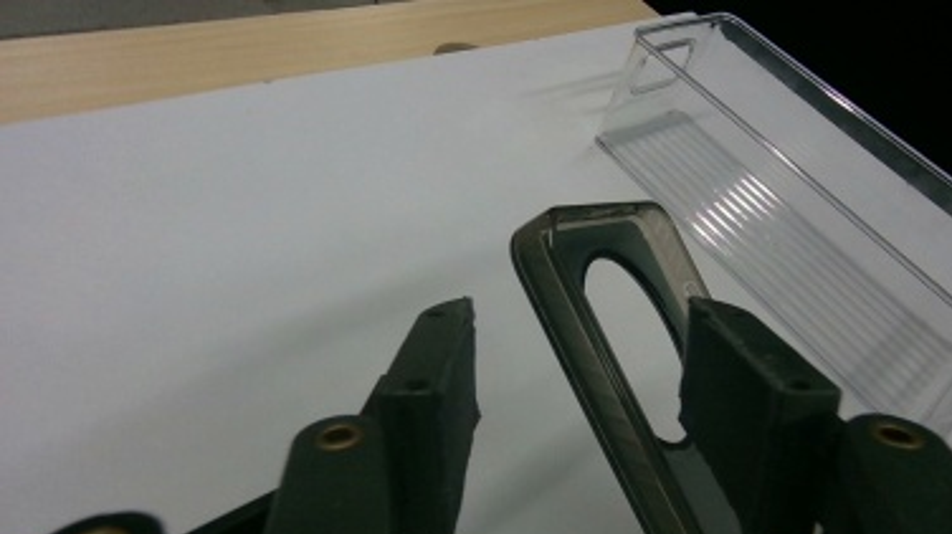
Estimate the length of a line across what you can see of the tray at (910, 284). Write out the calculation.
Real size ~ 12.7 cm
Edge pixels: (770, 311), (898, 139)
Apparent size = sqrt((898 - 770)**2 + (311 - 139)**2) = 214 px
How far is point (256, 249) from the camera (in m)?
0.245
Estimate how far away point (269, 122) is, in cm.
29.1
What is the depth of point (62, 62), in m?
0.302
